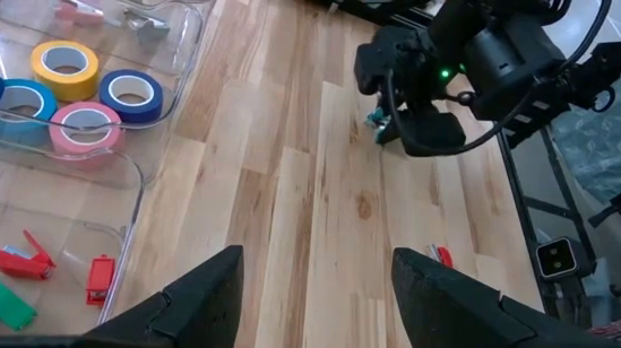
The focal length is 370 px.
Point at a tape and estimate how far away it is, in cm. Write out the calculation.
Pixel: (124, 80)
Edges: (100, 96), (163, 96)
Apparent span = 163 - 100 = 63 px
Physical span ~ 6.2 cm
Depth = focal length * physical span / apparent span = 370 * 6.2 / 63 = 36.4 cm
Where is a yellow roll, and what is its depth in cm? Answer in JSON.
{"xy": [54, 54], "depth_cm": 37.4}
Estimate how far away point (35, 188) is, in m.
0.33
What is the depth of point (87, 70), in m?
0.37
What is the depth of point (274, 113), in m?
0.47
